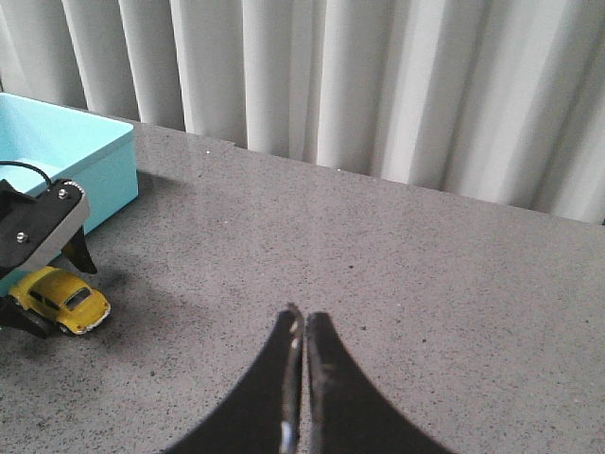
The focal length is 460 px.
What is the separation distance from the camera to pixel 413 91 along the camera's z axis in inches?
24.47

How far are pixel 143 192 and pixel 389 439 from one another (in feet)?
2.091

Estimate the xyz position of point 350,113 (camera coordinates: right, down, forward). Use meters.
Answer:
(0.064, -0.151, 0.673)

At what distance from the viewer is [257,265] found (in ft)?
1.774

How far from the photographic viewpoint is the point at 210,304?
49.0 cm

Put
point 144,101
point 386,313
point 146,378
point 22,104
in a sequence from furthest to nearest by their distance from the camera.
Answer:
point 144,101
point 22,104
point 386,313
point 146,378

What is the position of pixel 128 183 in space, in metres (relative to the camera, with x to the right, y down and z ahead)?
(-0.233, -0.044, 0.608)

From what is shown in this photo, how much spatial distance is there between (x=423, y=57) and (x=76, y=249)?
463 millimetres

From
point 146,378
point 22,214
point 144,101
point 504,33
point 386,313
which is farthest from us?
point 144,101

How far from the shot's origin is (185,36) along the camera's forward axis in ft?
2.265

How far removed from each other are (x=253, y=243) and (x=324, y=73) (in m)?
0.265

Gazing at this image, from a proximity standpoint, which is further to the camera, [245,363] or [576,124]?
[576,124]

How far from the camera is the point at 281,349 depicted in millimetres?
91

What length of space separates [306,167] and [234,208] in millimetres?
152

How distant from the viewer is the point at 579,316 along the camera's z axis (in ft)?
1.619

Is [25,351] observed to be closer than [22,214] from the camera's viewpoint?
No

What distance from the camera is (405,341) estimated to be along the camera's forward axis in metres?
0.460

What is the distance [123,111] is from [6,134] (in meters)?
0.212

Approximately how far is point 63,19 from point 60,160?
294 mm

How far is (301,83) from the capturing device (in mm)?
696

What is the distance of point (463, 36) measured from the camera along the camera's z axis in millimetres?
573

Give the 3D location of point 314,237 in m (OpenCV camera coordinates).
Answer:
(0.010, 0.026, 0.584)

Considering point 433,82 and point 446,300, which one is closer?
point 446,300
